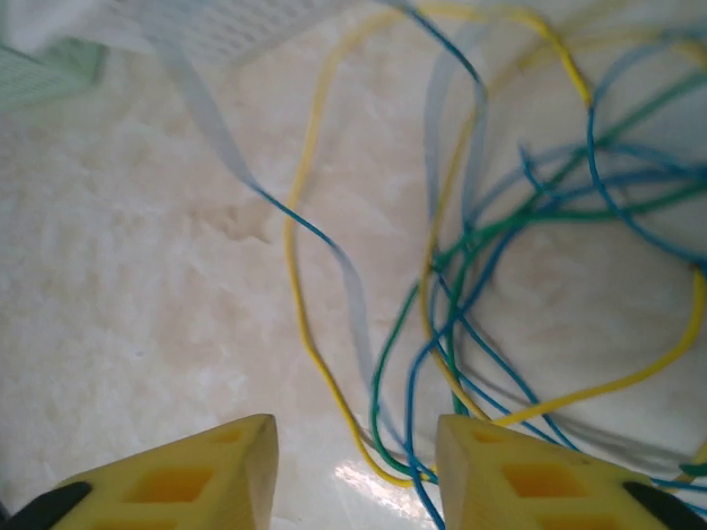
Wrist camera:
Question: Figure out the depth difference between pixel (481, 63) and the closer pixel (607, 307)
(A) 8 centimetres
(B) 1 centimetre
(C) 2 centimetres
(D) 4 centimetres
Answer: D

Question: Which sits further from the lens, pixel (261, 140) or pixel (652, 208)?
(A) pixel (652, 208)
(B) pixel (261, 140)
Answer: B

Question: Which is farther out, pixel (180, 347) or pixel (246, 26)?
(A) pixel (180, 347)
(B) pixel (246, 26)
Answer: A

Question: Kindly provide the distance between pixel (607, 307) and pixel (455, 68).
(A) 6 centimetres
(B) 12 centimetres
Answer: B

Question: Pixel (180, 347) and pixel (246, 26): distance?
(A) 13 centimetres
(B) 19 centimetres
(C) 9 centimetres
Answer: B

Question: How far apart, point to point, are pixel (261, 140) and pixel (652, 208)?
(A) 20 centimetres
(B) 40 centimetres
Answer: A

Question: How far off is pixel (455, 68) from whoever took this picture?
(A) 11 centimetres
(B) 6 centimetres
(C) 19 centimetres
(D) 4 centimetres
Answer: C

